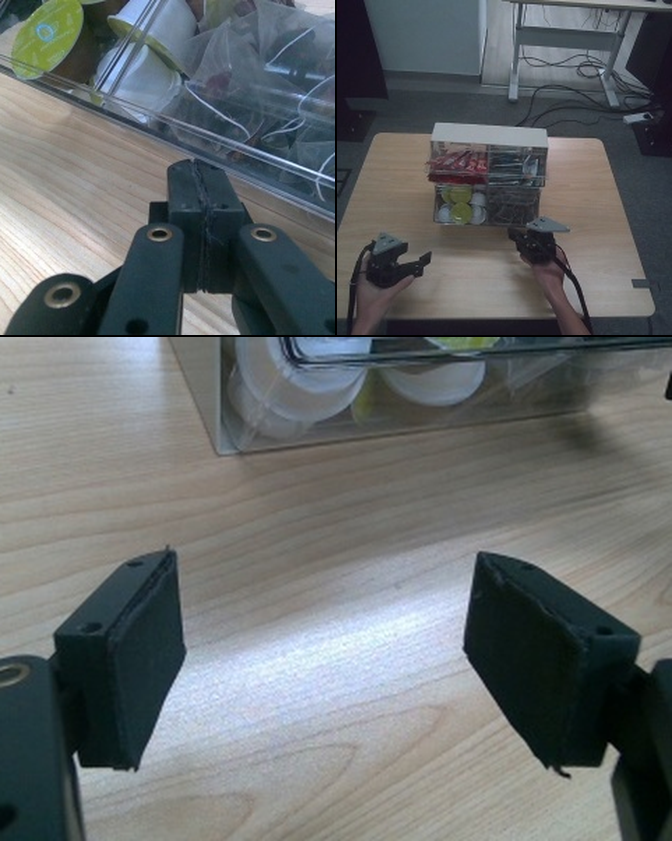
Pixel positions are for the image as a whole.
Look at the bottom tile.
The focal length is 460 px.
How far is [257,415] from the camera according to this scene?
0.186 metres

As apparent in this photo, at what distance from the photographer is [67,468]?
188mm

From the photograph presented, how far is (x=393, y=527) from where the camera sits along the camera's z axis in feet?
0.717

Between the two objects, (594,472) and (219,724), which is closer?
(219,724)

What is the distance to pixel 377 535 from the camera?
213 mm

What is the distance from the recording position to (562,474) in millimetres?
275

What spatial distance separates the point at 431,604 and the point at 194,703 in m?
0.107

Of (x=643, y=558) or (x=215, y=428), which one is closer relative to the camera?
(x=215, y=428)

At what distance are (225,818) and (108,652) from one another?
9.2cm

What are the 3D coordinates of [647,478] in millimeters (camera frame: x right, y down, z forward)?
(190, -68, 295)

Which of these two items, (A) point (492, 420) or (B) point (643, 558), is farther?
(A) point (492, 420)

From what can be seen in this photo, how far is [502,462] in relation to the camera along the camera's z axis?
10.51 inches

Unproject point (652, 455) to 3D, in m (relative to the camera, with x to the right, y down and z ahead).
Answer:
(0.202, -0.086, 0.311)

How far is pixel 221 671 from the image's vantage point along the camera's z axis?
16.1cm

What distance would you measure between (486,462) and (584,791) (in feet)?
0.560

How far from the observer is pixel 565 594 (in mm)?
89

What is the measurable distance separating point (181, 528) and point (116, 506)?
29 millimetres
